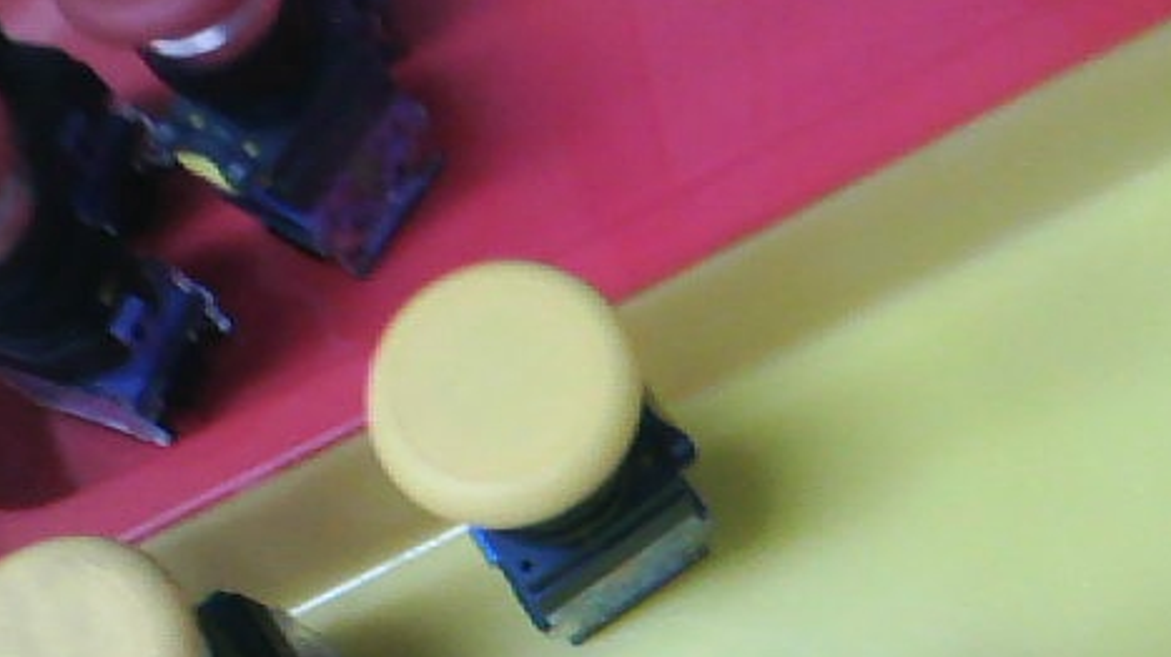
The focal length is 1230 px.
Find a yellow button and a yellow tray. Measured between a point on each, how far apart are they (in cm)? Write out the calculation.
Yellow button: at (505, 382), depth ≈ 17.0 cm
Yellow tray: at (1099, 417), depth ≈ 23.8 cm
Offset in the image plane ≈ 10.4 cm
Depth offset = 23.8 − 17.0 = 6.8 cm
Total distance = √(offset in the image plane² + depth offset²) = √(10.4² + 6.8²) = 12.4 cm
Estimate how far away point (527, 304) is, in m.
0.173
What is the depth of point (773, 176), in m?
0.228
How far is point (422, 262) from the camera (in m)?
0.267
